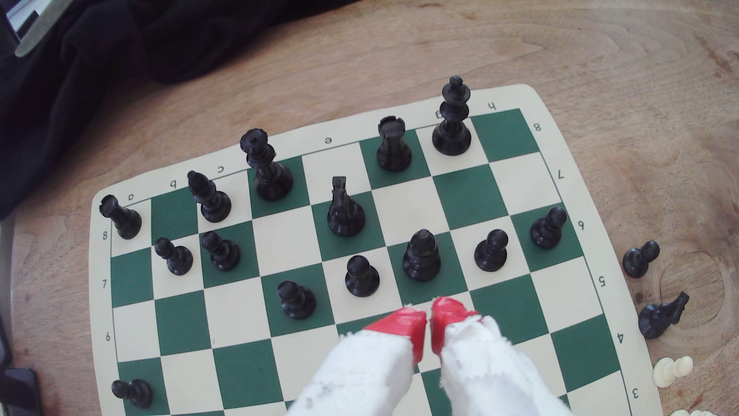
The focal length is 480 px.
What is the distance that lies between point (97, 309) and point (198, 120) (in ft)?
0.504

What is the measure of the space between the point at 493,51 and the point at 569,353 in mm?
220

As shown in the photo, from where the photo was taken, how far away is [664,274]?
0.248m

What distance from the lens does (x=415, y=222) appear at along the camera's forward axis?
269 mm

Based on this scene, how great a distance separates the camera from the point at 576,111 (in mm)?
301

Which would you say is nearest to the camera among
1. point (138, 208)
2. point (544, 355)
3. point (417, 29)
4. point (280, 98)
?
point (544, 355)

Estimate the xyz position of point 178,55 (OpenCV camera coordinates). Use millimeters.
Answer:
(-161, -125, 312)

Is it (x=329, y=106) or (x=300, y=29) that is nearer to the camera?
(x=329, y=106)

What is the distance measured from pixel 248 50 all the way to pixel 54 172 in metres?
0.200

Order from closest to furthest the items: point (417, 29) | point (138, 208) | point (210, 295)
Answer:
point (210, 295) < point (138, 208) < point (417, 29)

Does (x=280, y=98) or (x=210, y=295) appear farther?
(x=280, y=98)

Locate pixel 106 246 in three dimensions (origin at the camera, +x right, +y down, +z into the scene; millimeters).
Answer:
(-192, 20, 270)

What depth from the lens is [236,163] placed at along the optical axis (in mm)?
292

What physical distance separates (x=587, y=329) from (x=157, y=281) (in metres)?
0.254

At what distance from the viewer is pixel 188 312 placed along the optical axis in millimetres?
250

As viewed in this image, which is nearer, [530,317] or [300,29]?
[530,317]

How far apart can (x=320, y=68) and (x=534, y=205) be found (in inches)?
6.96

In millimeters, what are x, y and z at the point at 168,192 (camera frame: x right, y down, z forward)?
(-146, -16, 285)

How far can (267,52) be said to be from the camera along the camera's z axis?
33.6 cm

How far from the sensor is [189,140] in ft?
0.994

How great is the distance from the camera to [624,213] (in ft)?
0.876

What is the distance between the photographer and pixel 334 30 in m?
0.343
